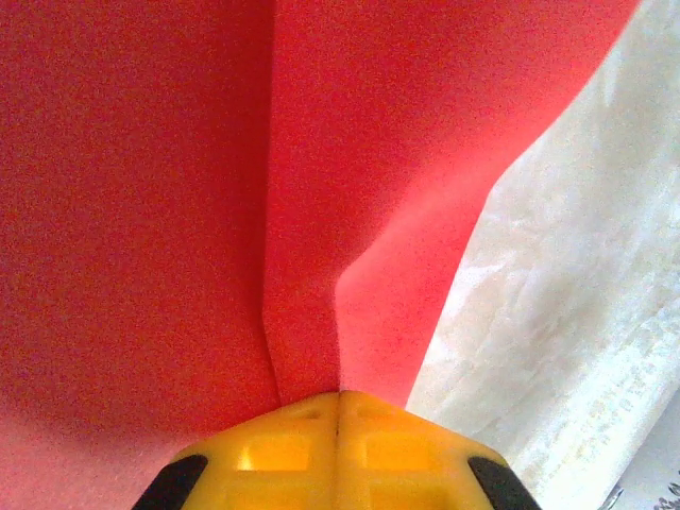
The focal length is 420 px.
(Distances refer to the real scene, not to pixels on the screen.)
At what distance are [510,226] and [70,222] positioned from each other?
95 millimetres

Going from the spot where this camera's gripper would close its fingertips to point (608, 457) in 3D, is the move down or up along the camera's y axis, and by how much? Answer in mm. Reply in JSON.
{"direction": "down", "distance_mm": 142}

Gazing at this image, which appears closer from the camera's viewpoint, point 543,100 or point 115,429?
point 115,429

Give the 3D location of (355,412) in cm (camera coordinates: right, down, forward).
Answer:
(0.4, 2.9, 7.8)

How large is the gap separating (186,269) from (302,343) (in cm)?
2.8

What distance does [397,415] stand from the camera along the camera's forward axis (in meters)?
0.077

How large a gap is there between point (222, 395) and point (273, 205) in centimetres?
3.5

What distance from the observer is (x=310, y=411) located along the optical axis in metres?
0.079

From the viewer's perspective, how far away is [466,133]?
0.079m

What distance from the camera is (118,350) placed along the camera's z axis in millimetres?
58

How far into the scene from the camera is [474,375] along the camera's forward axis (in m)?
0.131

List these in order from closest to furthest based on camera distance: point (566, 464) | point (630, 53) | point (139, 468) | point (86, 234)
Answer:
point (86, 234)
point (139, 468)
point (630, 53)
point (566, 464)

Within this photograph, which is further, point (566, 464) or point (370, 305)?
point (566, 464)

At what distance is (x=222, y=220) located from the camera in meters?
0.060

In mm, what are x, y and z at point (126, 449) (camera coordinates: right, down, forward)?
(-33, 31, 67)

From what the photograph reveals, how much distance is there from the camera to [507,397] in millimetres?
156

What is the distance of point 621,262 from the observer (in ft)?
0.546

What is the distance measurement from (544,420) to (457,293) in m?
0.136

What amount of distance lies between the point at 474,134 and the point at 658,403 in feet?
1.524

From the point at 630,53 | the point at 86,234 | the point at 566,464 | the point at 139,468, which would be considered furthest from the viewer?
the point at 566,464

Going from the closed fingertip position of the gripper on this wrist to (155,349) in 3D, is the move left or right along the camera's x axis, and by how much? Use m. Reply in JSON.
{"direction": "left", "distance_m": 0.027}

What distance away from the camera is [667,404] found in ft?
1.485

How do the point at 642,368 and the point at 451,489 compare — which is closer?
the point at 451,489

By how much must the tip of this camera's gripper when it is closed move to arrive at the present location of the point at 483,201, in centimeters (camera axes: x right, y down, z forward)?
(3.3, -4.7, 0.0)

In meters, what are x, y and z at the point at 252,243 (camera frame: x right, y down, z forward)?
(-0.012, -0.002, 0.065)

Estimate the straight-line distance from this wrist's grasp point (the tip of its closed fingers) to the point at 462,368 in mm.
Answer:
48
